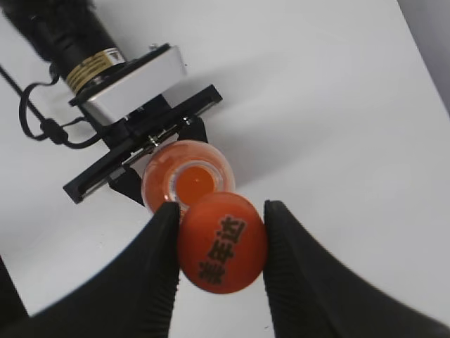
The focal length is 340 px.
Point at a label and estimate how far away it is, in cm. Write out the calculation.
Location: (105, 59)
Edge pixels: (68, 85), (119, 51)
Size in the image = √((119 − 68)² + (85 − 51)²) = 61 px
Real size ≈ 5.2 cm
Distance from the camera = focal length × real size ÷ size in the image = 340 × 5.2 ÷ 61 = 29.0 cm
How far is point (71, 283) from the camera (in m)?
0.38
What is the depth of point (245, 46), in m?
0.42
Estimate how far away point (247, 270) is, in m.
0.10
